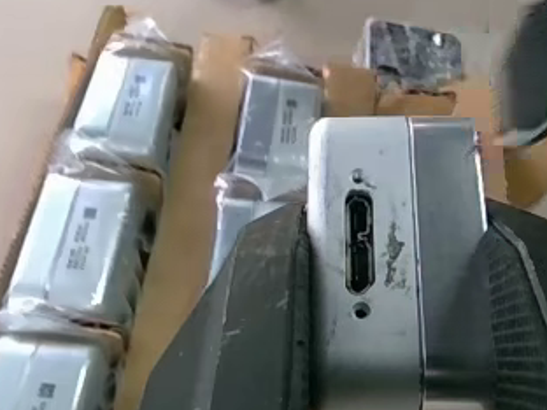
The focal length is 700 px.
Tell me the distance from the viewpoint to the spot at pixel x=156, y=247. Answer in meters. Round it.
Roughly 0.19 m from the viewpoint.
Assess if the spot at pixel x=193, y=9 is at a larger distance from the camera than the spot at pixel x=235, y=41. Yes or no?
yes
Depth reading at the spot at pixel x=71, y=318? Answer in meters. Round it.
I'd estimate 0.16 m.
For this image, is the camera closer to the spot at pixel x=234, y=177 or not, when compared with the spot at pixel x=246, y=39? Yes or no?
yes
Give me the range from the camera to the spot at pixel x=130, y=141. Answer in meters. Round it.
The camera is 0.19 m from the spot at pixel x=130, y=141.
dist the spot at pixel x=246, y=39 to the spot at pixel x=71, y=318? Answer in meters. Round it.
0.12 m
